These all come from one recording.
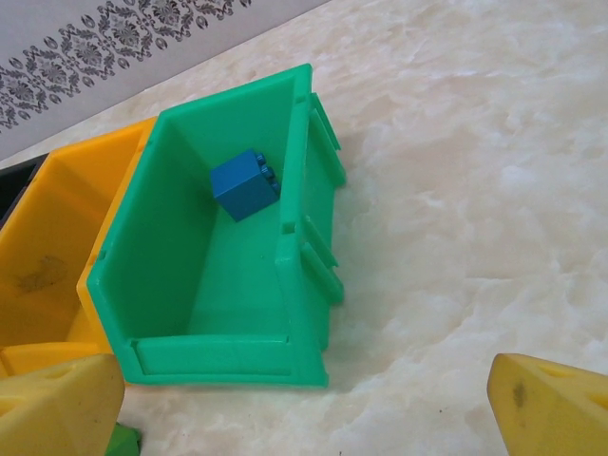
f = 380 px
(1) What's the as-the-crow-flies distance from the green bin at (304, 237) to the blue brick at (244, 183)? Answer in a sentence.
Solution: A string stretched from the green bin at (304, 237) to the blue brick at (244, 183) would measure 11.0 cm.
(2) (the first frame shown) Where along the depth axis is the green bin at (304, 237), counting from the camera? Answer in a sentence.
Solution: Relative to the camera, the green bin at (304, 237) sits at a depth of 17.1 cm.
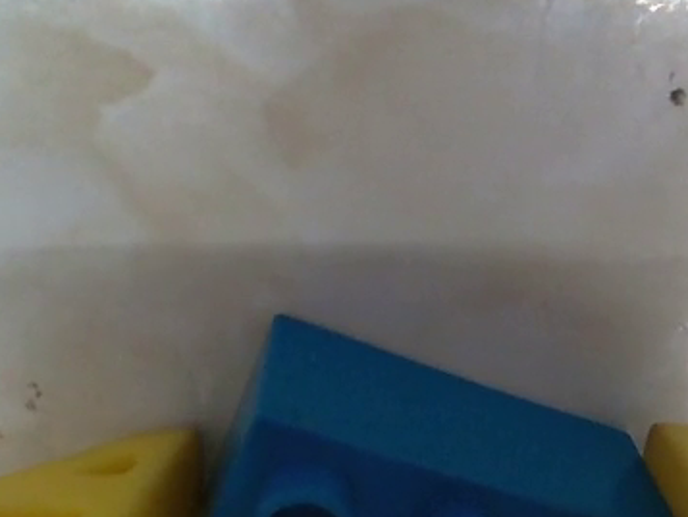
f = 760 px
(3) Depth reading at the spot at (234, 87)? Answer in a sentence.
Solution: The spot at (234, 87) sits 7.9 cm from the camera.
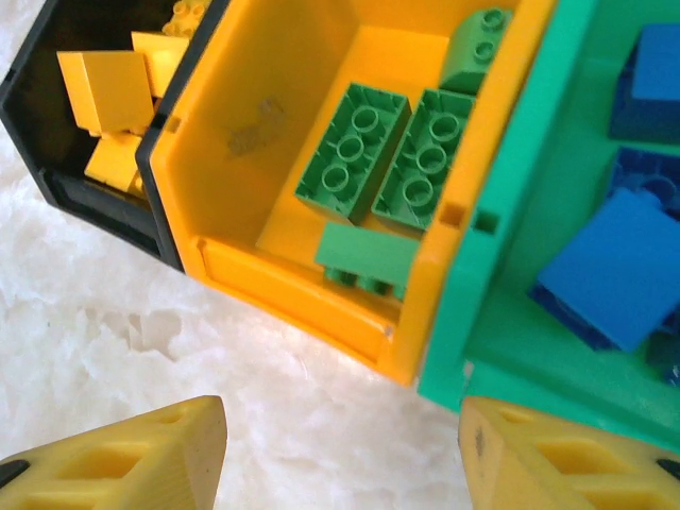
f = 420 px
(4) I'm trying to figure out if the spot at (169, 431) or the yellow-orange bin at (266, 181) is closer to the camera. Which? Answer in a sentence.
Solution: Out of the spot at (169, 431) and the yellow-orange bin at (266, 181), closest to the camera is the spot at (169, 431).
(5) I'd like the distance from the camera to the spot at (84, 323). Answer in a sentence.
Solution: Seen from the camera, the spot at (84, 323) lies at a depth of 26.3 cm.
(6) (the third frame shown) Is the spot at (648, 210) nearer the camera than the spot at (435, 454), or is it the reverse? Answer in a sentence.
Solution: Comparing the spot at (648, 210) and the spot at (435, 454), the smaller distance from the camera belongs to the spot at (648, 210).
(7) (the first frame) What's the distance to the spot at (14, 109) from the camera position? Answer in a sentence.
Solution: Measured from the camera, the spot at (14, 109) is 51.9 cm away.
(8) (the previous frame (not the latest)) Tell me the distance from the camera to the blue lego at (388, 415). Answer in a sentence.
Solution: The range from the camera to the blue lego at (388, 415) is 8.2 cm.
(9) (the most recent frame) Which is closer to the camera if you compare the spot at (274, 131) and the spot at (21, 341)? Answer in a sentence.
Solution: For the spot at (274, 131) versus the spot at (21, 341), closer to the camera is the spot at (274, 131).
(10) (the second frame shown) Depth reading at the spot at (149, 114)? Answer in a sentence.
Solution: From the lens, the spot at (149, 114) is about 8.1 cm away.
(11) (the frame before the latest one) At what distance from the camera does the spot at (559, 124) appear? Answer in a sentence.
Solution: Looking through the camera, the spot at (559, 124) is about 8.0 cm away.
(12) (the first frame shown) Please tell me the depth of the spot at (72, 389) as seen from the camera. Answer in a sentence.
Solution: Judging by eye, the spot at (72, 389) is 7.5 cm from the camera.
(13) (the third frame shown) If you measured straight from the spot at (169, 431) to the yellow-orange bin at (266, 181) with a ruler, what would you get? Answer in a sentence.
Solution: Between the spot at (169, 431) and the yellow-orange bin at (266, 181), the distance is 15.9 cm.
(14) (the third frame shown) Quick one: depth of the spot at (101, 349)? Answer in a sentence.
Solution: From where the picture was taken, the spot at (101, 349) is about 25.3 cm away.
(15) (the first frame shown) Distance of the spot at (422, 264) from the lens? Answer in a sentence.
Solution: The depth of the spot at (422, 264) is 21.6 cm.
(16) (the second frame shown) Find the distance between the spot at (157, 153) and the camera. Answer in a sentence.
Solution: The spot at (157, 153) lies at roughly 8.3 cm from the camera.
